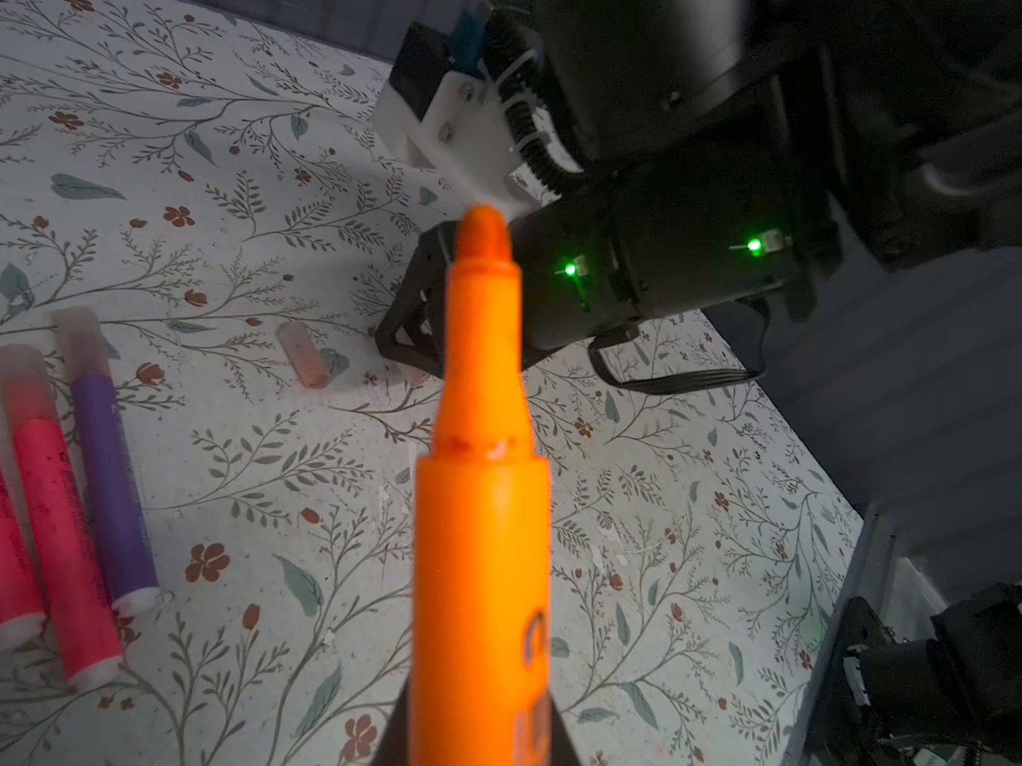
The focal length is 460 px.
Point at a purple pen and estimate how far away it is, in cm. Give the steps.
Location: (111, 484)
Edges: (69, 308), (138, 612)
Size in pixels = sqrt((138 - 69)**2 + (612 - 308)**2) = 312 px
Real size ~ 13.5 cm
Depth = focal length * real size / size in pixels = 460 * 13.5 / 312 = 19.9 cm
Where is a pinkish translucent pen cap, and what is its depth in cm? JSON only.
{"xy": [79, 334], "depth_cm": 20.6}
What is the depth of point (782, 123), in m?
0.131
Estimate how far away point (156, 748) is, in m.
0.066
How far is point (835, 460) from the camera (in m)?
0.611
